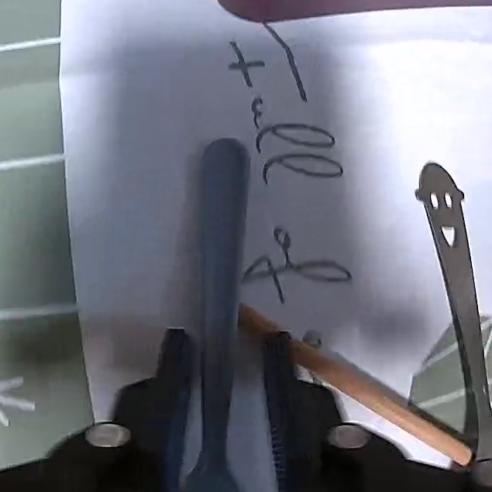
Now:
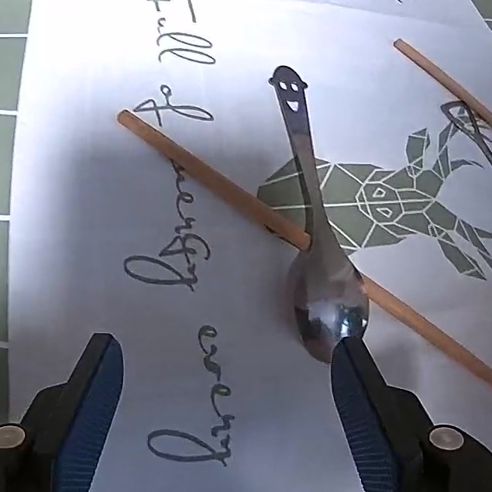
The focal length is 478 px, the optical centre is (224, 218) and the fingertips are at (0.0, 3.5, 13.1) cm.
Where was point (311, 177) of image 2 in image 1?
[473, 345]
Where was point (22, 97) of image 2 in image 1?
[79, 278]
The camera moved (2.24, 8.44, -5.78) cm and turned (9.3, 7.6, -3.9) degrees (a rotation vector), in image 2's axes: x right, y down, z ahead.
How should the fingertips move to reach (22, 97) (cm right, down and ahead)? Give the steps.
Same point in image 1: (79, 278)
Lens distortion: noticeable, but triangulation still works here
Without the rotation = (79, 278) rotated by (-9.3, -7.6, 3.9) degrees = (-7, 351)
Disparity in y = 351 − 97 = 254 px
Pixels from centre = 351 − 218 = 133 px
Depth = (focal length × move down − pixels from centre × move ahead) ÷ disparity = (478 × 8.44 − 133 × (-5.78)) ÷ 254 = (4034.32 − (-768.74)) ÷ 254 = 4803.06 ÷ 254 = 18.9 cm
Right of the camera ≈ -8.8 cm
Down from the camera ≈ -5.3 cm
From the fingertips = (right, down, depth) − fingertips = (-8.8, -5.3, 18.9) − (0.0, 3.5, 13.1) = (-8.8, -8.8, 5.8) cm
Would closing now pinch that exact spot? no
